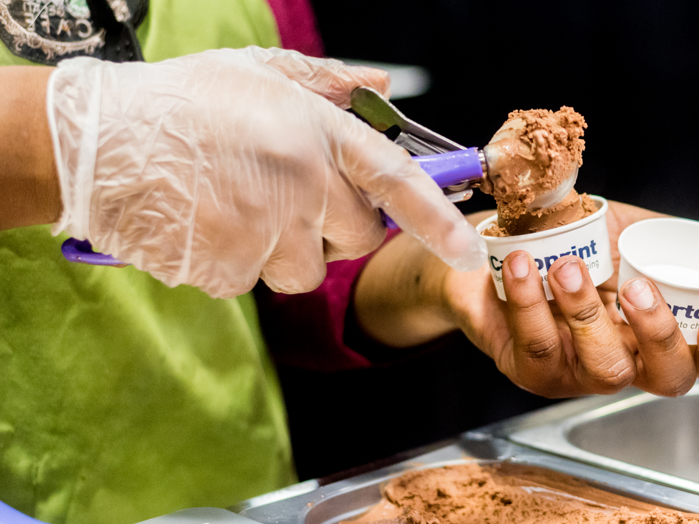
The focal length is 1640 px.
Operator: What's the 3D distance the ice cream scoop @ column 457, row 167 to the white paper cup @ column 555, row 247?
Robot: about 5.5cm
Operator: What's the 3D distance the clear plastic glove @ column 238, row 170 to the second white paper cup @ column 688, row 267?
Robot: about 22.5cm
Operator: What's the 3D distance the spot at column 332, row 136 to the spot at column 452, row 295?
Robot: about 16.3cm
